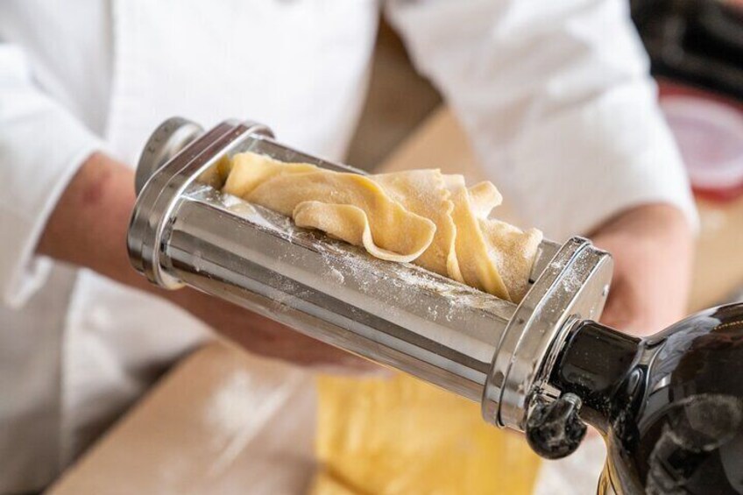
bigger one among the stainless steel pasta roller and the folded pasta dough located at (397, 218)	the stainless steel pasta roller
